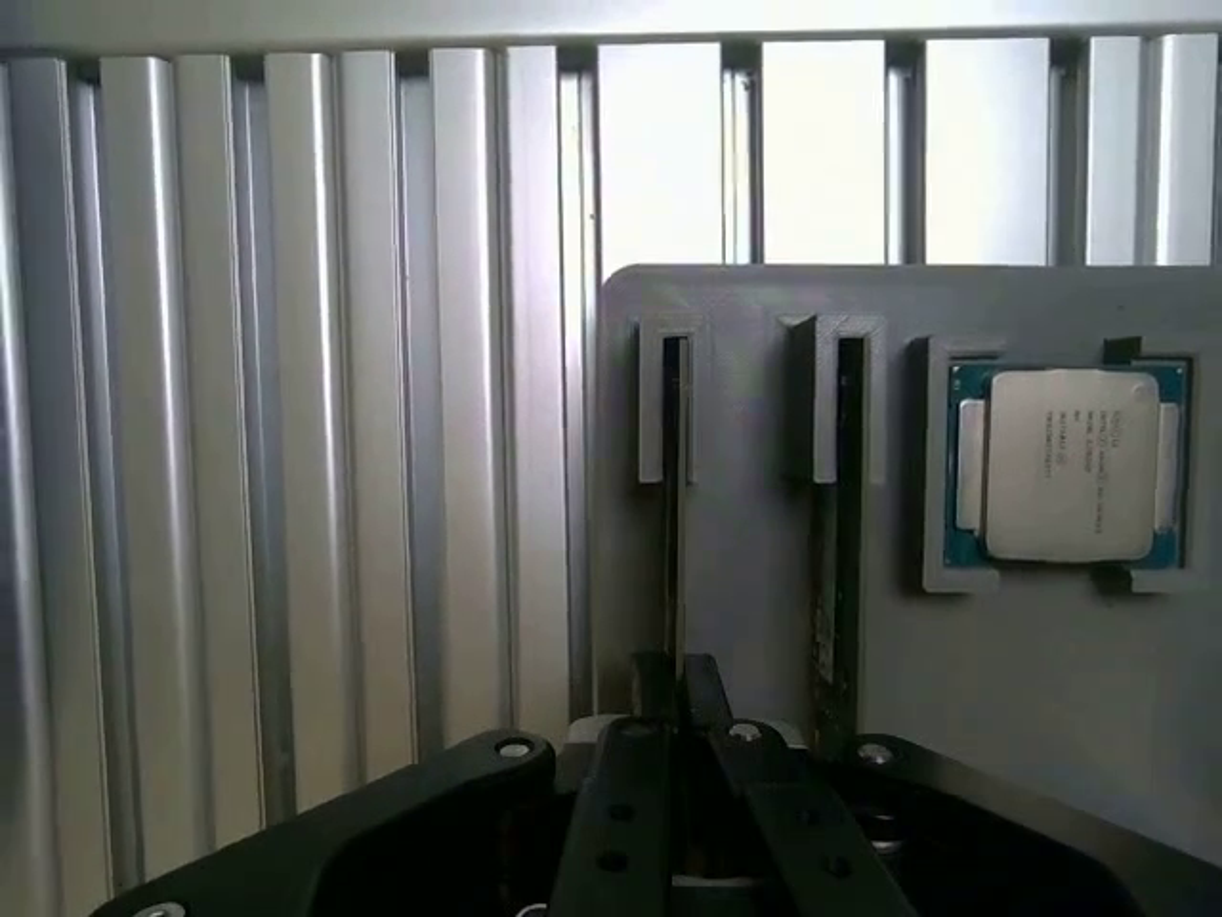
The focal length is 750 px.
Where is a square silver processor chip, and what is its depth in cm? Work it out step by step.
Location: (1072, 476)
Opposite edges: (1067, 562), (1075, 370)
Apparent size = √((1075 - 1067)² + (562 - 370)²) = 192 px
Physical size ≈ 4.2 cm
Depth = focal length × physical size / apparent size = 750 × 4.2 / 192 = 16.4 cm
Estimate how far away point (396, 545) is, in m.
0.187
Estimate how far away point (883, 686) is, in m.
0.178
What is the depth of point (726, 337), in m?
0.175
